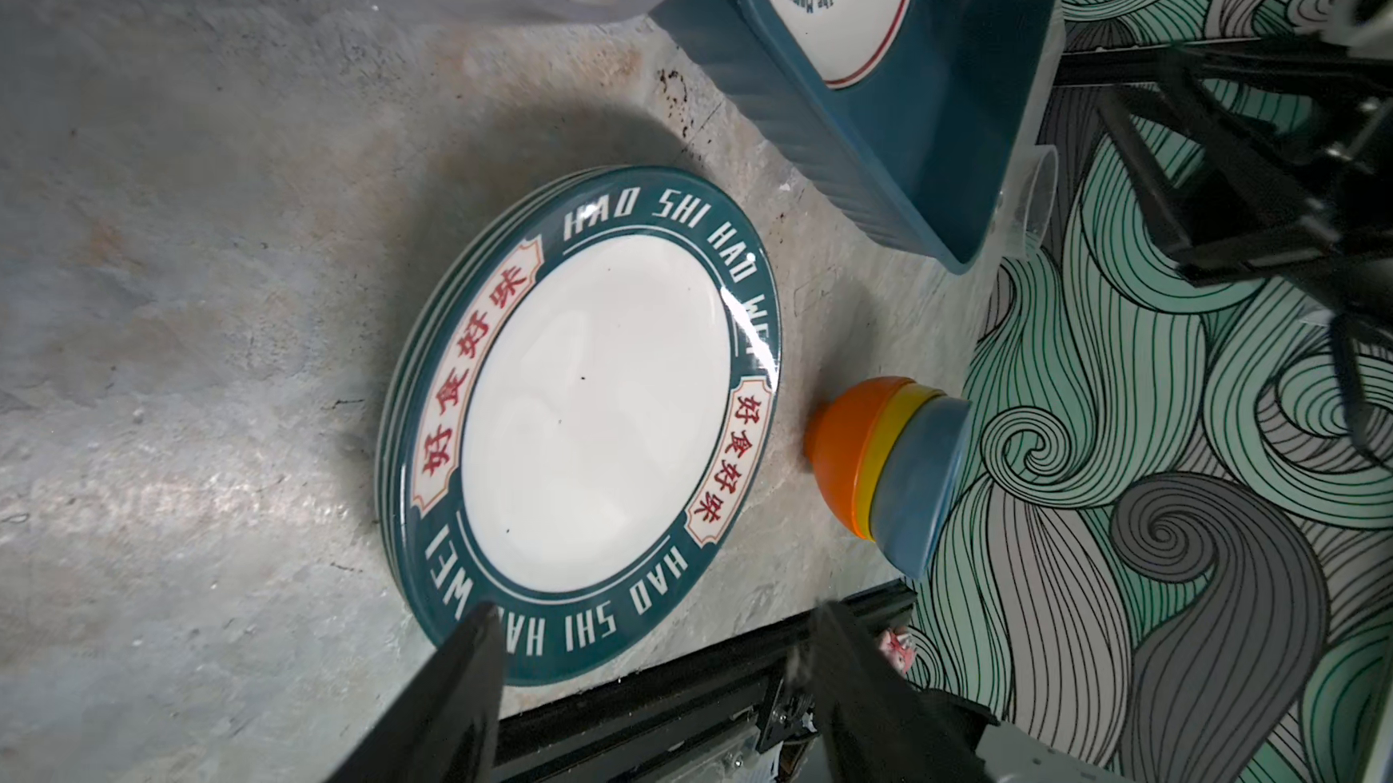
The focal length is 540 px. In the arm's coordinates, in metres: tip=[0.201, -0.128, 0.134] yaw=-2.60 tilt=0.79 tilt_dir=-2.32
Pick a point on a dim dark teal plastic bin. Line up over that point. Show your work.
Dim dark teal plastic bin: at (901, 145)
Where the gripper would land: (425, 436)
Offset right in the image ≈ 0.384 m
Offset up in the image ≈ 0.084 m
Image right, in the arm's axes = (cos(yaw), sin(yaw)) = (cos(-2.60), sin(-2.60)) = (-0.857, -0.516)
Image up, in the arm's axes = (-sin(yaw), cos(yaw)) = (0.516, -0.857)
Move = offset right · image right + offset up · image up = 0.384 · (-0.857, -0.516) + 0.084 · (0.516, -0.857) = (-0.286, -0.270) m
Goal = tip + move = (0.201, -0.128) + (-0.286, -0.270) = (-0.085, -0.398) m
Distance to move = √((-0.286)² + (-0.270)²) = 0.393 m
Lined up before the move (within 0.02 m)? 0.393 ≥ 0.02, so no
